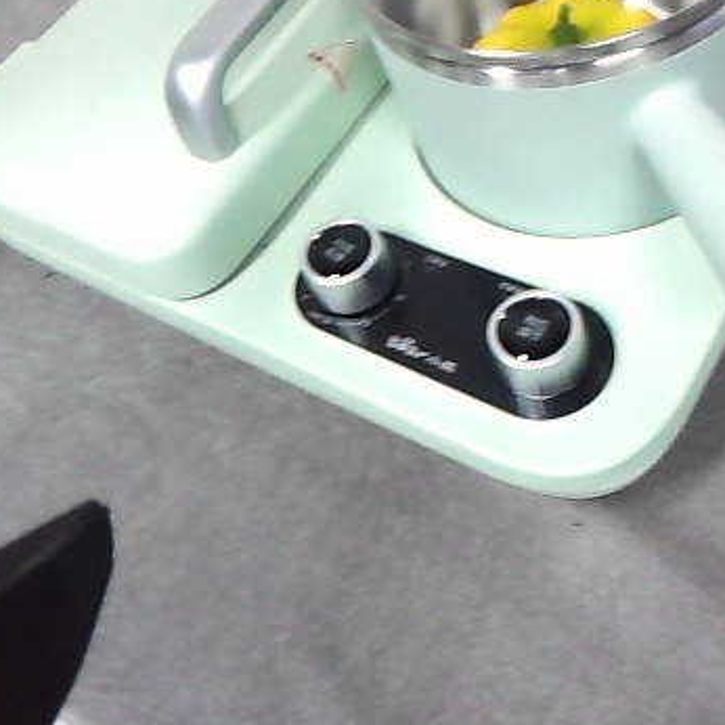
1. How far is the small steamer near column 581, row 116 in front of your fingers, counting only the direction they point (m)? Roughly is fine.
Roughly 0.20 m.
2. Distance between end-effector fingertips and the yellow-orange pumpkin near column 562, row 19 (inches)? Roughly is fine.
The yellow-orange pumpkin near column 562, row 19 is 10 in away.
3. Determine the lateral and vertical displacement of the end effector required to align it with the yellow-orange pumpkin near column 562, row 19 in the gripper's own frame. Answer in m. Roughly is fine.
Go 0.04 m to the right and 0.04 m up.
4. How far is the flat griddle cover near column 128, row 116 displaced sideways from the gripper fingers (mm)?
That's 143 mm to the left.
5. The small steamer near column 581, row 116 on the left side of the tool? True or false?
false
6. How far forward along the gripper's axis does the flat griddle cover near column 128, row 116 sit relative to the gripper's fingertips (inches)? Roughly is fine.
Something like 12 in.
